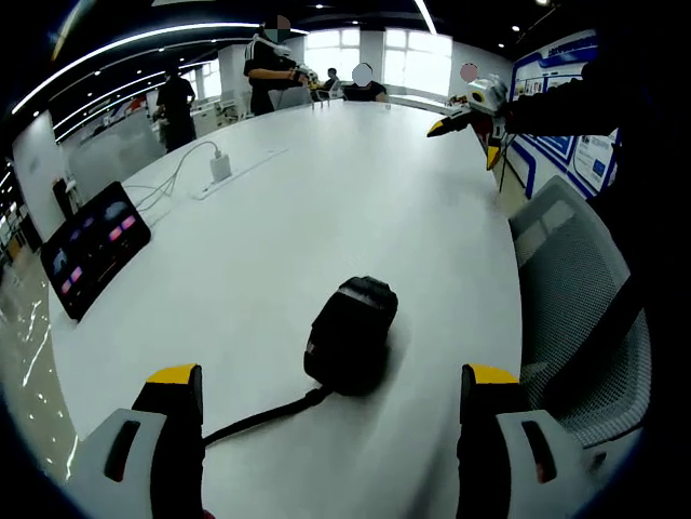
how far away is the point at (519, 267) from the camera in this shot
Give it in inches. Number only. 13.3
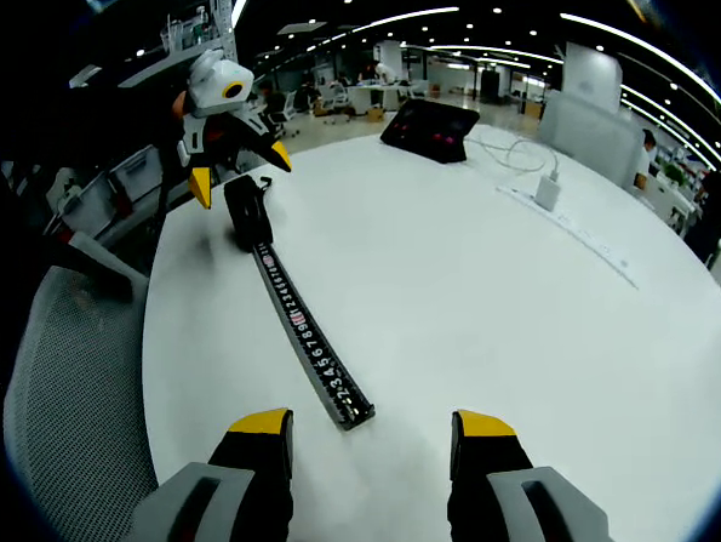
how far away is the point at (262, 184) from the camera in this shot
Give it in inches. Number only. 19.0
